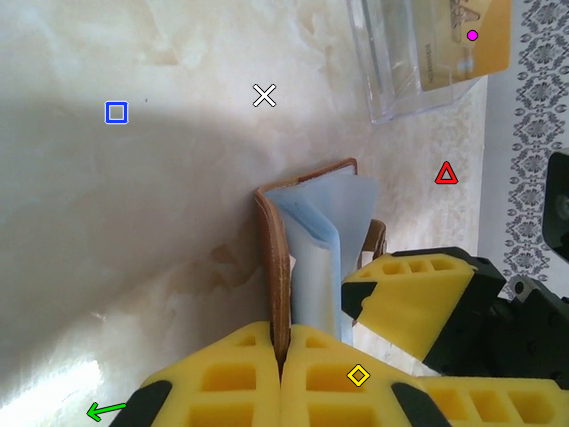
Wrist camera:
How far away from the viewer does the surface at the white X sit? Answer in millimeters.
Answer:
146 millimeters
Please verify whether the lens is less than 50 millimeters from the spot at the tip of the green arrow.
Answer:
no
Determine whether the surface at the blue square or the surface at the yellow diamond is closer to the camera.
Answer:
the surface at the yellow diamond
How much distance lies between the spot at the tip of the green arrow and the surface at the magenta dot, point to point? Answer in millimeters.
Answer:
270 millimeters
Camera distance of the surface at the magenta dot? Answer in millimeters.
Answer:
216 millimeters
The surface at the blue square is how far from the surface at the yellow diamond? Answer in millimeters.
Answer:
91 millimeters
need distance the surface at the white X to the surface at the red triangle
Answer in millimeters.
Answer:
325 millimeters
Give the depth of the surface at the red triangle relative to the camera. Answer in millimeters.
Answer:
403 millimeters
